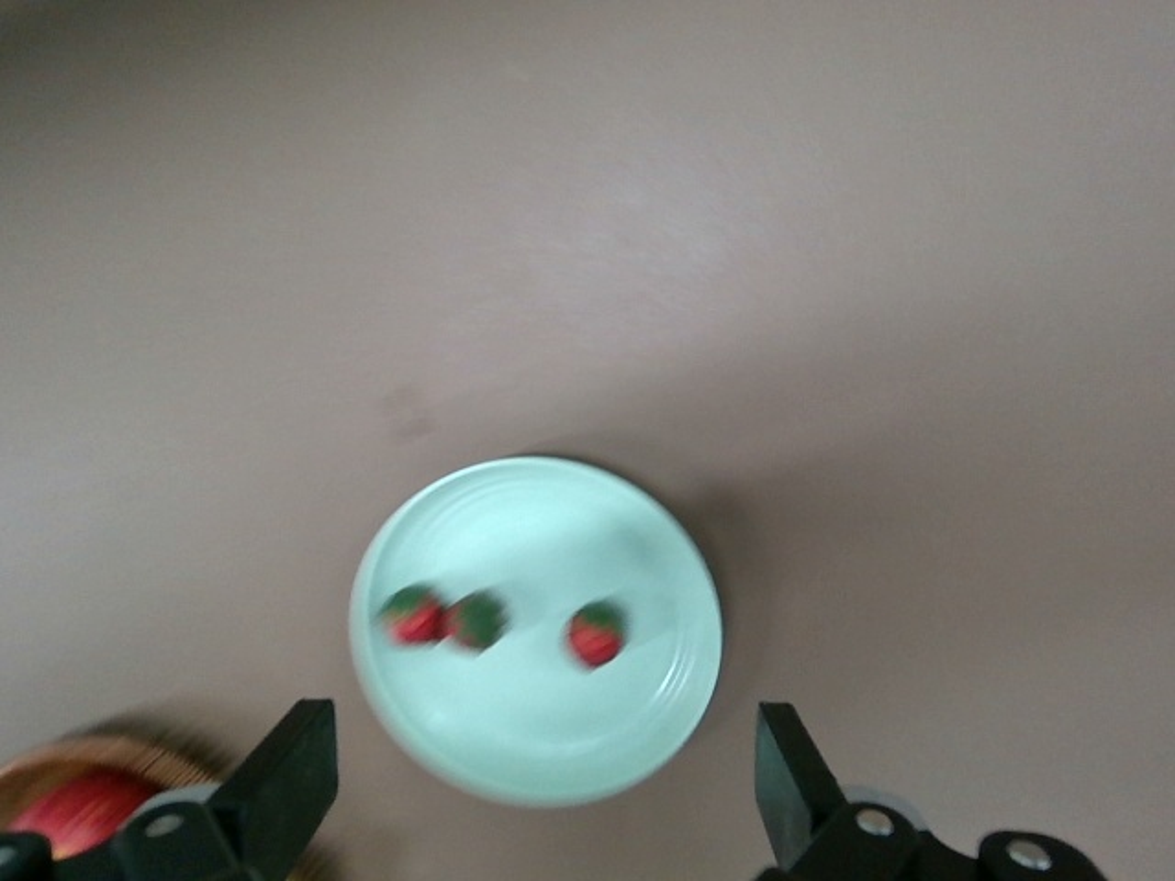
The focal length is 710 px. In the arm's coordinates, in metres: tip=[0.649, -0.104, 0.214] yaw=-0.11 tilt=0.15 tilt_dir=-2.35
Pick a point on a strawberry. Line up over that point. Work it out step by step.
Strawberry: pixel (597, 624)
Where the gripper would land: (611, 486)
Error right in the image ≈ -0.009 m
Error up in the image ≈ -0.076 m
Image right, in the arm's axes = (cos(yaw), sin(yaw)) = (cos(-0.11), sin(-0.11)) = (0.994, -0.110)
Image up, in the arm's axes = (-sin(yaw), cos(yaw)) = (0.110, 0.994)
Move = error right × image right + error up × image up = -0.009 × (0.994, -0.110) + (-0.076) × (0.110, 0.994) = (-0.017, -0.075) m
Goal = tip + move = (0.649, -0.104) + (-0.017, -0.075) = (0.632, -0.179) m
Length of the move = √((-0.017)² + (-0.075)²) = 0.077 m
Lined up to begin with (within 0.02 m)? 0.077 ≥ 0.02, so no
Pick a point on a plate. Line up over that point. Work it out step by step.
Plate: pixel (524, 725)
Where the gripper would land: (611, 486)
Error right in the image ≈ -0.052 m
Error up in the image ≈ -0.145 m
Image right, in the arm's axes = (cos(yaw), sin(yaw)) = (cos(-0.11), sin(-0.11)) = (0.994, -0.110)
Image up, in the arm's axes = (-sin(yaw), cos(yaw)) = (0.110, 0.994)
Move = error right × image right + error up × image up = -0.052 × (0.994, -0.110) + (-0.145) × (0.110, 0.994) = (-0.068, -0.138) m
Goal = tip + move = (0.649, -0.104) + (-0.068, -0.138) = (0.581, -0.242) m
Length of the move = √((-0.068)² + (-0.138)²) = 0.154 m
Lined up to begin with (within 0.02 m)? 0.154 ≥ 0.02, so no
